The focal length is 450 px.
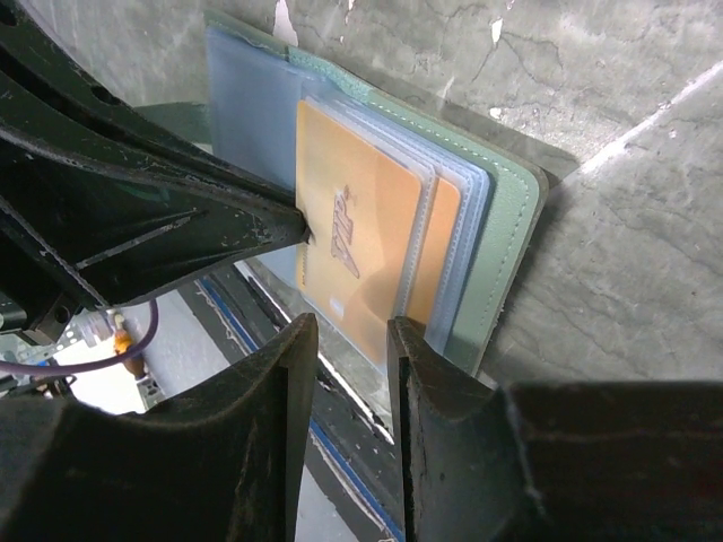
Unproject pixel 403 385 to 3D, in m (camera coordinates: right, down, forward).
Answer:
(0.006, 0.023, 0.085)

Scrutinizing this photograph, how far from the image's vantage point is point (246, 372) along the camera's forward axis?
94 mm

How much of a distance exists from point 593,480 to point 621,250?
0.079m

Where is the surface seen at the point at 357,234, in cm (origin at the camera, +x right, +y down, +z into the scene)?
(-0.4, -1.1, 14.7)

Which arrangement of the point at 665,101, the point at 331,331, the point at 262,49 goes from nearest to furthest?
the point at 665,101 → the point at 262,49 → the point at 331,331

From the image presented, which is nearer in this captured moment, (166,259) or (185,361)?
(166,259)

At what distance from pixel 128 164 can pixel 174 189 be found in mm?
15

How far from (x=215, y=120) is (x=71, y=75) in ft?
0.217

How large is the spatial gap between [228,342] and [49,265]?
17.3cm

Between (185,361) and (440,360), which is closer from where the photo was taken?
(440,360)

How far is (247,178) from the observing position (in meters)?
0.160

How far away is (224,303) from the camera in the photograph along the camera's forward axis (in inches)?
11.99

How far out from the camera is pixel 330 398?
0.234 meters

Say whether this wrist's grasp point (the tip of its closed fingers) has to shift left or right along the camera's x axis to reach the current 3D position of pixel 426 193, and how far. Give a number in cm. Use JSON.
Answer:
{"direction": "right", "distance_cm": 1.8}

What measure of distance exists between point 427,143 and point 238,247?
3.35 inches

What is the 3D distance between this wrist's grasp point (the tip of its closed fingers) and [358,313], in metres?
0.015

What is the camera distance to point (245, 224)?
16.1cm

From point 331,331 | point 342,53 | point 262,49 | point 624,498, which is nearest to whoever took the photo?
point 624,498

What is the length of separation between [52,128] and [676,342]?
17.3 centimetres

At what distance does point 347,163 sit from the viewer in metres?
0.138

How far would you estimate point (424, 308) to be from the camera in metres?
0.137

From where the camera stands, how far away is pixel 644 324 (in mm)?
98

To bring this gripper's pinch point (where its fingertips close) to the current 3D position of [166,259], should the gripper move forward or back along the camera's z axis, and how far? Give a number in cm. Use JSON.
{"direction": "forward", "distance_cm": 1.8}

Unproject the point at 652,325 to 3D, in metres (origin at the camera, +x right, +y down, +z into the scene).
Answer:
(0.062, 0.013, 0.097)

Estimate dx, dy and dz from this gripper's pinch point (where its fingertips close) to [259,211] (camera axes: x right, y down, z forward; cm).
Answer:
(-3.6, -3.7, 0.8)

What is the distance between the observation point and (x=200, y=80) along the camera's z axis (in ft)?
0.702

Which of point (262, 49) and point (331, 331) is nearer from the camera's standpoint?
point (262, 49)
